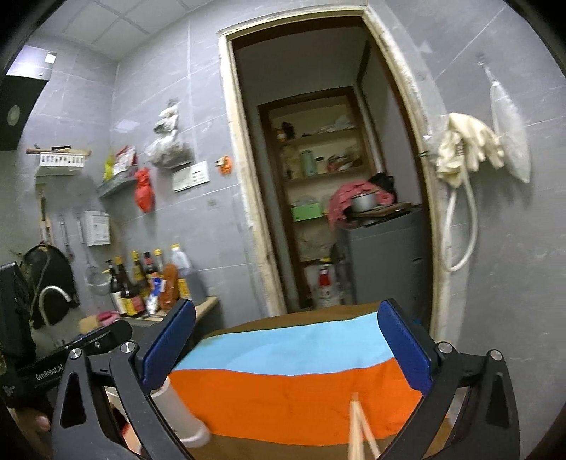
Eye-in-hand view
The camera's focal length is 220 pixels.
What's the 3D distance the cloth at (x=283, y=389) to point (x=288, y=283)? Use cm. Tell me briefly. Just about 182.8 cm.
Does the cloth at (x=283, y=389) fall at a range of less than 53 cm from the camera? Yes
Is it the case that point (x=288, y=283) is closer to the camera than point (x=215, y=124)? No
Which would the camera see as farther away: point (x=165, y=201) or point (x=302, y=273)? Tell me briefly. Point (x=302, y=273) sits farther back.
